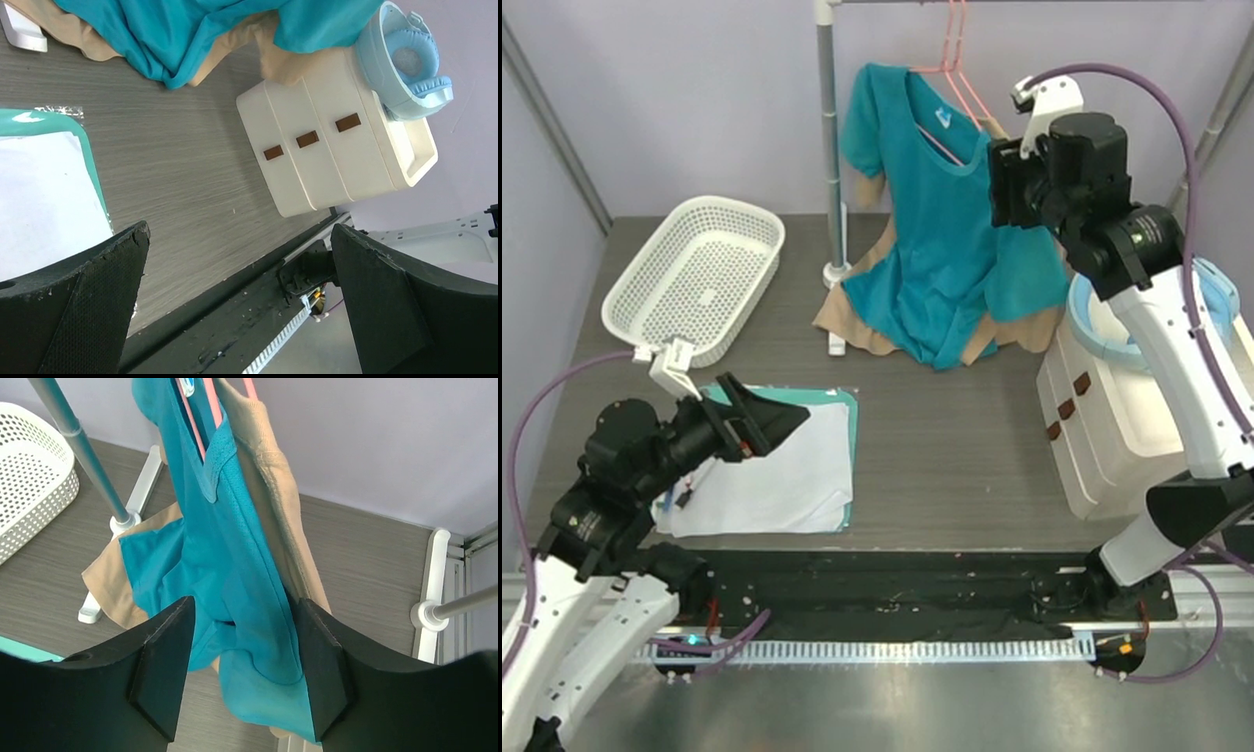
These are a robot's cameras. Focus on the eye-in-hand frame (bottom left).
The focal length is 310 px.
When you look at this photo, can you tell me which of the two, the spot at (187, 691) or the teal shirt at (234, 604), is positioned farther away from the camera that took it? spot at (187, 691)
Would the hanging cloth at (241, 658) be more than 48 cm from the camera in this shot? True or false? False.
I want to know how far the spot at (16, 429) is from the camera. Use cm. 59.4
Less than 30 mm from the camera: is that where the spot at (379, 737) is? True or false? False.
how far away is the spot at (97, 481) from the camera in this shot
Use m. 0.423
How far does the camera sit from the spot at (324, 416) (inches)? 18.4
